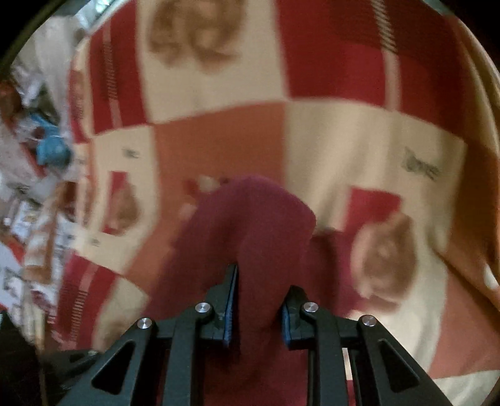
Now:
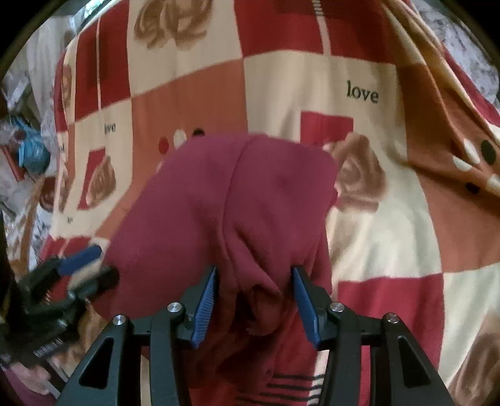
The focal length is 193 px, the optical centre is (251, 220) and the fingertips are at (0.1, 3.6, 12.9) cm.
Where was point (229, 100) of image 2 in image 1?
[267, 154]
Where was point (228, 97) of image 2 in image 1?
[266, 150]
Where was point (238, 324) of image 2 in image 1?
out of view
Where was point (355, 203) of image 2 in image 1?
[378, 303]
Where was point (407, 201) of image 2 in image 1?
[427, 301]
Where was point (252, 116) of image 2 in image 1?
[292, 176]
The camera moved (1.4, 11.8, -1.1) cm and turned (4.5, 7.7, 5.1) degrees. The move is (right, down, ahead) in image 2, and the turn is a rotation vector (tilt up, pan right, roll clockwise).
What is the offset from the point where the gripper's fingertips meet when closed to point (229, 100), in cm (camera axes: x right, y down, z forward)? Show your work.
In image 1: (267, 154)
Lens distortion: too large to triangulate
Depth by eye ≈ 25.0 cm
Right of the camera ≈ -3.3 cm
Down from the camera ≈ -18.2 cm
From the fingertips = (right, down, depth) - fingertips = (-3.3, -18.2, 25.0) - (0.1, 3.6, 12.9) = (-3.4, -21.8, 12.1) cm
If I closed now, would that point be between the fingertips? no
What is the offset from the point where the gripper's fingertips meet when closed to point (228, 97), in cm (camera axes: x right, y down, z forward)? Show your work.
In image 1: (266, 150)
Lens distortion: too large to triangulate
Depth by eye ≈ 24.8 cm
Right of the camera ≈ -3.5 cm
Down from the camera ≈ -18.7 cm
From the fingertips = (right, down, depth) - fingertips = (-3.5, -18.7, 24.8) - (0.1, 3.6, 12.9) = (-3.6, -22.3, 11.9) cm
If I closed now, would that point be between the fingertips? no
